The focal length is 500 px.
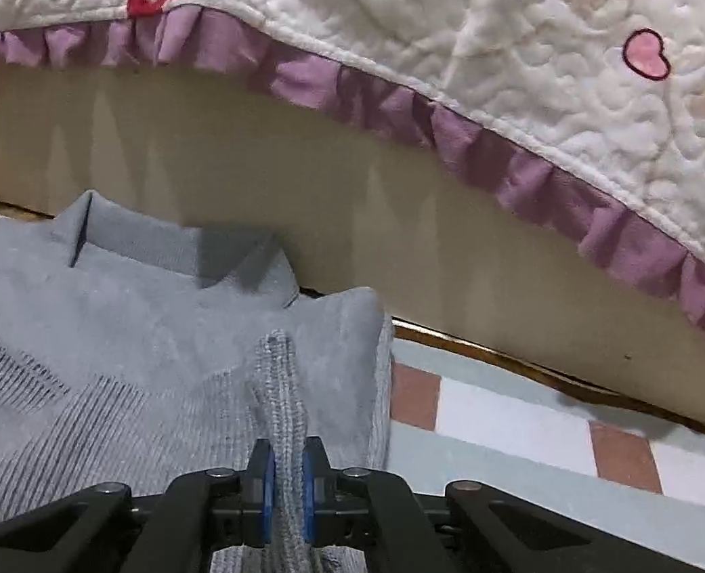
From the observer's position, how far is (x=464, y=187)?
387 millimetres

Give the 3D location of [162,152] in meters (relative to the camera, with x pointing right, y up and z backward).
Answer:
(-0.174, 0.130, -0.437)

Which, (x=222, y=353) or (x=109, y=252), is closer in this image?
(x=222, y=353)

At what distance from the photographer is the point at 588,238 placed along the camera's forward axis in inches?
12.92

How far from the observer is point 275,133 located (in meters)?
0.406

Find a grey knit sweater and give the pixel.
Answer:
[45, 369]

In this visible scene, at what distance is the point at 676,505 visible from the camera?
312 millimetres

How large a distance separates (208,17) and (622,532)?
1.508 ft

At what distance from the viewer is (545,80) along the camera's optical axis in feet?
1.053

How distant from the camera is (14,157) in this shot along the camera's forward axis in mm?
478

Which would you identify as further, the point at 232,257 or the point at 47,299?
the point at 232,257

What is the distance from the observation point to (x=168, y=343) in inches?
12.50

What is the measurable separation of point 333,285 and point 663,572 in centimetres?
40.6

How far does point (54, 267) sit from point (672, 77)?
51.3 centimetres

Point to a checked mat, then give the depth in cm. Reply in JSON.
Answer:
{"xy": [532, 464], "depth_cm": 32.8}

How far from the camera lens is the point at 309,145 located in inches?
15.91

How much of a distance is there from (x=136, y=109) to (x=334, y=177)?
20.2 centimetres

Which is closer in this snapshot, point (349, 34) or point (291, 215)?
point (349, 34)

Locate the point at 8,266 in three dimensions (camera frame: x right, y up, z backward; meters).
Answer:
(-0.299, 0.025, -0.366)
